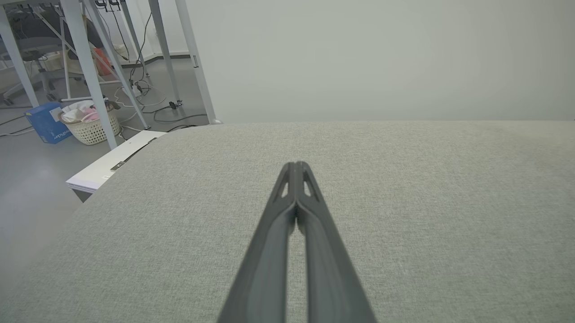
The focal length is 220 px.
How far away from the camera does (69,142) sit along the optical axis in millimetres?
1263

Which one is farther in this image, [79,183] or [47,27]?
[47,27]

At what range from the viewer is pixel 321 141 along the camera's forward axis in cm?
39.2

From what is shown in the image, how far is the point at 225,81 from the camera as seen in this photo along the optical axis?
2.238 ft

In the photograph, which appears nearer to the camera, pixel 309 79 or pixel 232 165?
pixel 232 165

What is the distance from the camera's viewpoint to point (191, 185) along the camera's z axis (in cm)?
32.0

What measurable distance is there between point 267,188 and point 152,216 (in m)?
0.153

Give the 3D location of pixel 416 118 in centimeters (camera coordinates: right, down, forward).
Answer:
(39.3, -10.9, 66.6)

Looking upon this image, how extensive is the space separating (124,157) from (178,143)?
47.9 centimetres

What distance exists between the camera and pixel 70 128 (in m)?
1.145

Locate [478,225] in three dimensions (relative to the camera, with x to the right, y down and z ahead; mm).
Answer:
(210, 79, 235)

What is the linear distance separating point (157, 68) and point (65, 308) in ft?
9.953

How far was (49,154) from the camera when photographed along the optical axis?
1183 millimetres

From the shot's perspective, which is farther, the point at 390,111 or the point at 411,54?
the point at 390,111

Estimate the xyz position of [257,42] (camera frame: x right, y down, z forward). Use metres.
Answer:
(-0.083, -0.308, 0.600)

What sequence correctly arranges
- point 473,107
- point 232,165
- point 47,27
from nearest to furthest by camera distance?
1. point 232,165
2. point 473,107
3. point 47,27

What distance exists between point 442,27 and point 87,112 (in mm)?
1561

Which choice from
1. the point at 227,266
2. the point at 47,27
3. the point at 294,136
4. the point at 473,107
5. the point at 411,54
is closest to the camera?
the point at 227,266

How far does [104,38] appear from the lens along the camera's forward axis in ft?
3.451

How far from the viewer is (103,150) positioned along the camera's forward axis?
114.4 cm

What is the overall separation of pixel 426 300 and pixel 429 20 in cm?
59.9

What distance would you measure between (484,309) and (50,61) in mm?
3108

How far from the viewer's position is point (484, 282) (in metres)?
0.191
